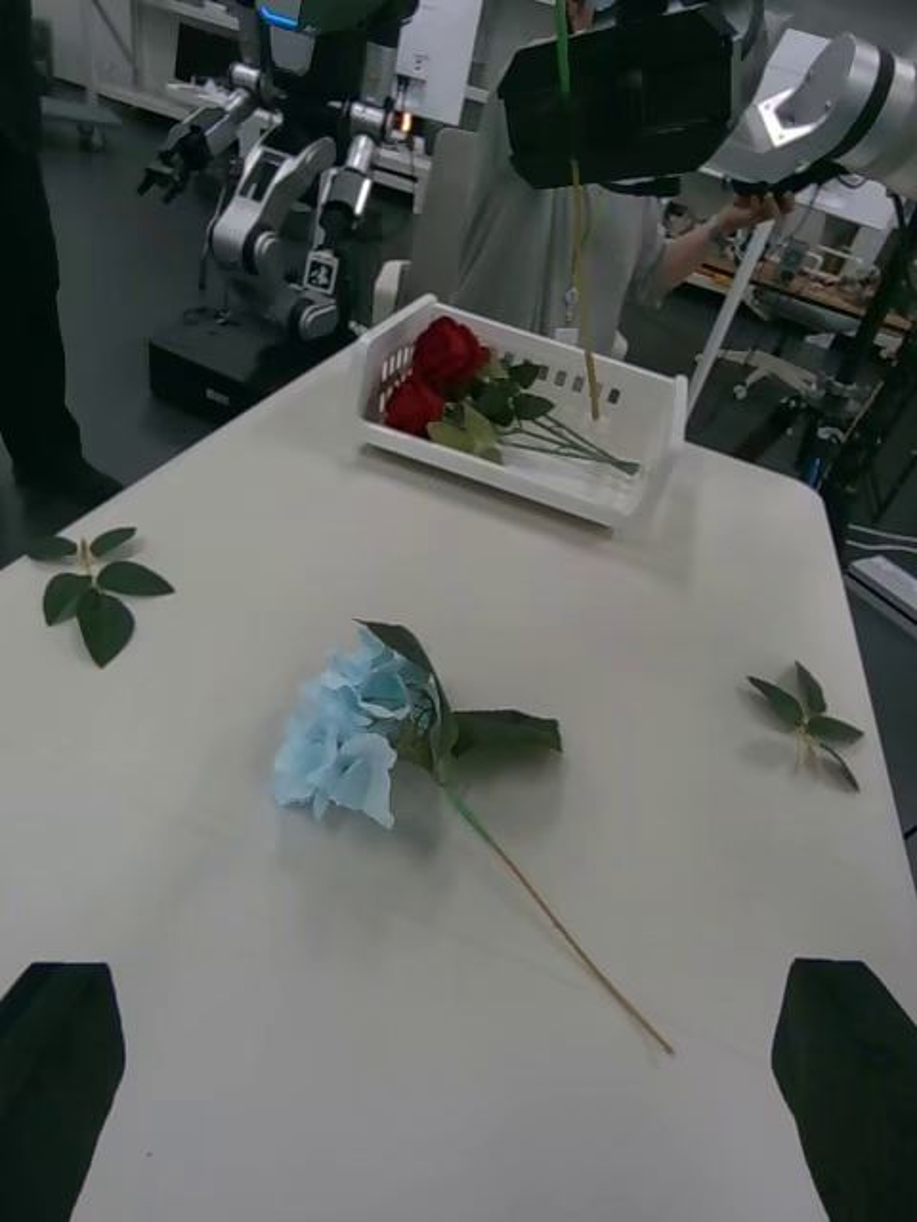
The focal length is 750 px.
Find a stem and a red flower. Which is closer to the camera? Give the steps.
Stem: pixel (469, 816), depth ≈ 49.3 cm
Red flower: pixel (447, 354), depth ≈ 88.3 cm
Comparison: 49.3 < 88.3
Answer: stem
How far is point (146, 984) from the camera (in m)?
0.373
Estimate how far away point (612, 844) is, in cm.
50.4
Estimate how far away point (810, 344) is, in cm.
405.4
